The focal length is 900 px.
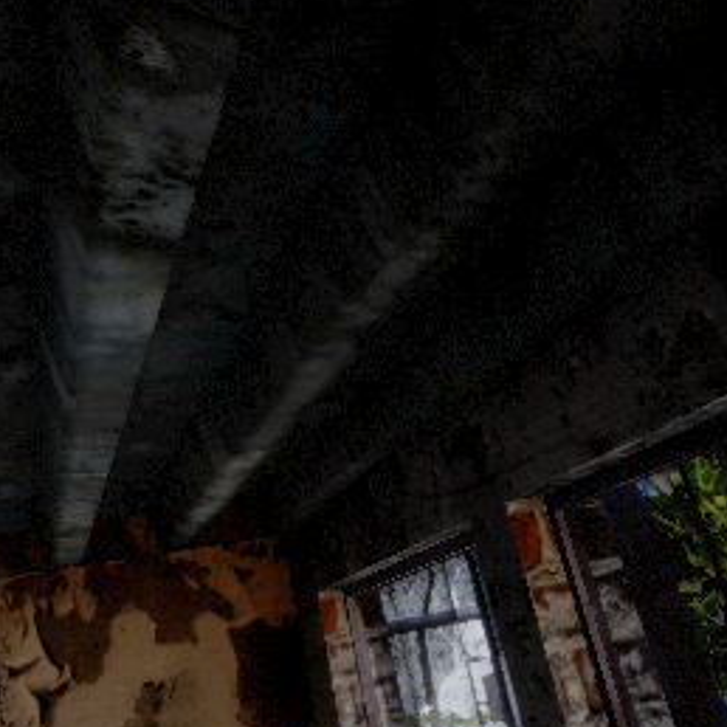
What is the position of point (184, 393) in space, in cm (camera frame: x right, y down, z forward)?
(-56, 7, 279)

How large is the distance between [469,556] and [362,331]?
20.9ft

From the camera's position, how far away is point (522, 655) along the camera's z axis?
268 cm

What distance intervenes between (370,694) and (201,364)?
7.52 ft

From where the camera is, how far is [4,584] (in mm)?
4400

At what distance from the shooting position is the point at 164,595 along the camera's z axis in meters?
4.62

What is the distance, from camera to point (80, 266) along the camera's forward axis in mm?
1452

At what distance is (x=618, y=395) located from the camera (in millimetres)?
2113

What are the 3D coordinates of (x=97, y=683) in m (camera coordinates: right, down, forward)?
(-1.24, 1.40, 4.41)

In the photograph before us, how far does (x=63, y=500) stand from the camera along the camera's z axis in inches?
121

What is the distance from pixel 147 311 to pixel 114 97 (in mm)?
701

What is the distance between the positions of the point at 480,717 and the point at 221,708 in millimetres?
50641

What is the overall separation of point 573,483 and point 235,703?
2.65 meters

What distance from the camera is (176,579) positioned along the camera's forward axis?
4.66m

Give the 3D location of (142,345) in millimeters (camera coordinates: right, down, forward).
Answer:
(-458, -49, 1843)

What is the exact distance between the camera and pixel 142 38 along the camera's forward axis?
927mm

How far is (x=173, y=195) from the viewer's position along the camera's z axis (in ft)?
4.20
